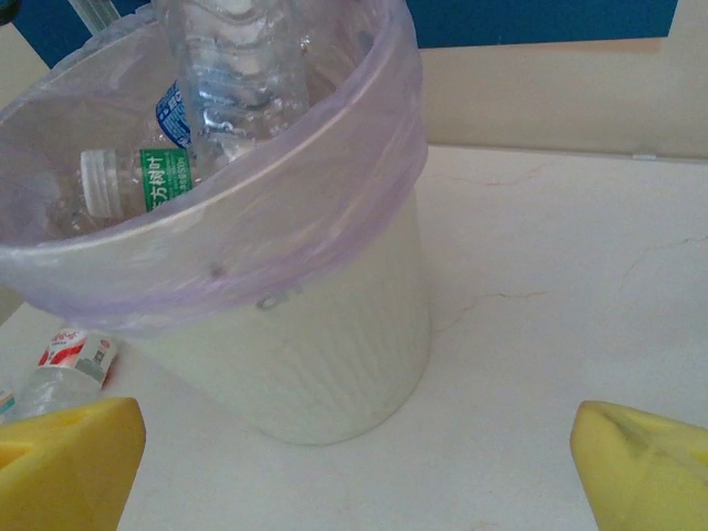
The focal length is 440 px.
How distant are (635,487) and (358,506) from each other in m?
0.326

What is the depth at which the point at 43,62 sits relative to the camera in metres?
0.678

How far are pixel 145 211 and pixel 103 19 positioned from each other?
67.4cm

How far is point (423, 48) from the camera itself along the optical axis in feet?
1.826

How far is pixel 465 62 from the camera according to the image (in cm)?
54.7

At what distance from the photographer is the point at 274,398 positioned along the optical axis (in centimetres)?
29.8

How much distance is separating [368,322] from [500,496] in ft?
0.607

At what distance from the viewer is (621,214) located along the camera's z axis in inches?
18.53

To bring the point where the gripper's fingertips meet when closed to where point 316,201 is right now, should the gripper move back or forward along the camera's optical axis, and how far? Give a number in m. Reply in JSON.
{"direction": "forward", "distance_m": 0.094}

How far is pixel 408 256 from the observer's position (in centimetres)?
28.6

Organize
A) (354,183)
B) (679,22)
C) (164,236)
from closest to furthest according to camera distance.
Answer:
(164,236) < (354,183) < (679,22)

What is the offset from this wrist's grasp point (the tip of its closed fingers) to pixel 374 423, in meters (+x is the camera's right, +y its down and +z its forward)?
(0.019, 0.106, 0.290)

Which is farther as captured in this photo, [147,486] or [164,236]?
[147,486]

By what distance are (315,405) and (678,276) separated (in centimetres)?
36.1

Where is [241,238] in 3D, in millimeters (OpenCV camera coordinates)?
(-45, -11, 178)

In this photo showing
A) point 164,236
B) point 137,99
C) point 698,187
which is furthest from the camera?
point 698,187

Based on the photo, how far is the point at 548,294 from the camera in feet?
1.419

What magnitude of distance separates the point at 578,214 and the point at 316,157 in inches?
16.17

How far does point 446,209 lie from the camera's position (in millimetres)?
543

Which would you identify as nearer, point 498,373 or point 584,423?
point 584,423

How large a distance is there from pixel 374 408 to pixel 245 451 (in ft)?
0.463

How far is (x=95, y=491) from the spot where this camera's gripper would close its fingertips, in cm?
5.1

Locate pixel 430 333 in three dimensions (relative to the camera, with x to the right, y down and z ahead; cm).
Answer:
(7.7, 6.6, 42.2)

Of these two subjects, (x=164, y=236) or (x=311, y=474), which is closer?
(x=164, y=236)

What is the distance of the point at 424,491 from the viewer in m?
0.350

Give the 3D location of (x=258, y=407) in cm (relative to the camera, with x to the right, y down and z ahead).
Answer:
(-6.7, 10.2, 31.2)

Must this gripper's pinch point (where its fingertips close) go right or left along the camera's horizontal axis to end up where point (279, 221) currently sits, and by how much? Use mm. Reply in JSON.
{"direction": "left", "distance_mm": 32}
